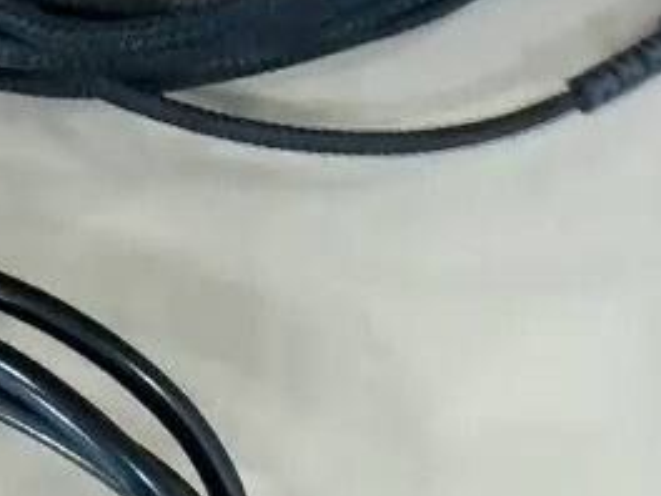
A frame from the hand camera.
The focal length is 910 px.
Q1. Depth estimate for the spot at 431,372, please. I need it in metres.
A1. Roughly 0.172m

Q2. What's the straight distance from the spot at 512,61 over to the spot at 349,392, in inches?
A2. Roughly 2.7in

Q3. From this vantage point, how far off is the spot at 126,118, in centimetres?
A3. Roughly 15.1cm

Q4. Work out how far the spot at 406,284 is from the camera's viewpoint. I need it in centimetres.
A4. Roughly 16.6cm

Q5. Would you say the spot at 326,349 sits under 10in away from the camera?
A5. Yep

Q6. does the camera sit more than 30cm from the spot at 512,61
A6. Nope

